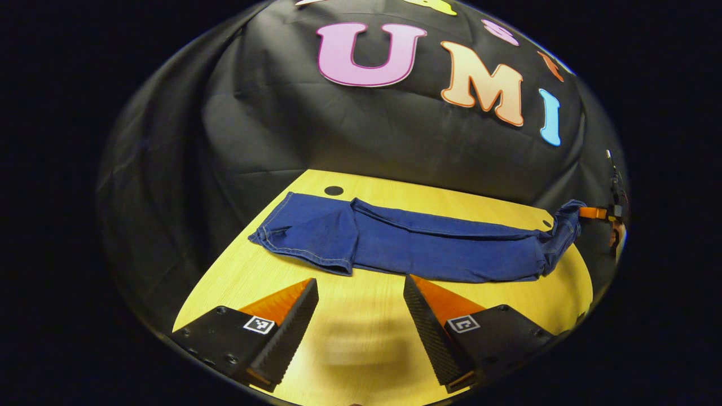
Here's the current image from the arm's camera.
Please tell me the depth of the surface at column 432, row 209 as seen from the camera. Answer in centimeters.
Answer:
46.6 cm
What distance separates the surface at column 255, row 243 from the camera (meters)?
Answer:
0.302 m
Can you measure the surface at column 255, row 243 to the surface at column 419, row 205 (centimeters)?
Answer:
41.4 cm
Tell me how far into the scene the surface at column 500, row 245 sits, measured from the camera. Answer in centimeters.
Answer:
33.9 cm
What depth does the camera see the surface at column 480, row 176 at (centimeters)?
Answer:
51.9 cm
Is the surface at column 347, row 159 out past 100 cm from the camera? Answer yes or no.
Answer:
No
